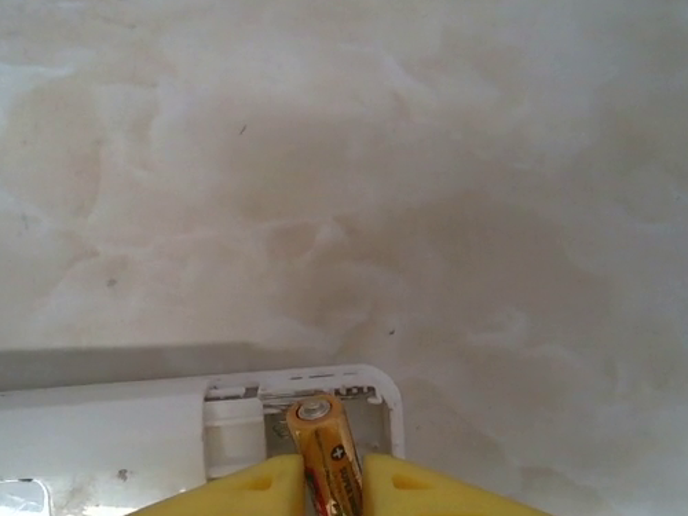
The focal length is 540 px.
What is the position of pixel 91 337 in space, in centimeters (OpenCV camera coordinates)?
(-5.0, 1.6, 10.5)

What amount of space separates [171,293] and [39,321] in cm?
2.7

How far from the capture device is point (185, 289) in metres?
0.106

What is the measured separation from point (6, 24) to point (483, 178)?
9.7 centimetres

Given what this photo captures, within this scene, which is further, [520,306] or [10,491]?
[520,306]

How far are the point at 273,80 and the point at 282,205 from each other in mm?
24

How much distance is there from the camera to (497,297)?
109mm

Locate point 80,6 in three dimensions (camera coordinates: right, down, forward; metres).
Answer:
(-0.050, -0.048, 0.103)

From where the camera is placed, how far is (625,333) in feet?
0.364

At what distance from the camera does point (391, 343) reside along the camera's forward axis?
4.27 inches

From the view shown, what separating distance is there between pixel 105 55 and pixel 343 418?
8.1 cm

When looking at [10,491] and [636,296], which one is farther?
[636,296]

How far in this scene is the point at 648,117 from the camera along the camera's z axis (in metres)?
0.110

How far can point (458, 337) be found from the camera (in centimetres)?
10.9

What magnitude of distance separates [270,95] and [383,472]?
0.071m

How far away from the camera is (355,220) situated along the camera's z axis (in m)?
0.107

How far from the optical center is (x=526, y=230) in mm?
109

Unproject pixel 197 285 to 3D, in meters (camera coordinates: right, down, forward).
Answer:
(-0.029, 0.005, 0.106)

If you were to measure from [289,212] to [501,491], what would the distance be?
0.072 metres

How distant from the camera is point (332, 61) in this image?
0.347 ft
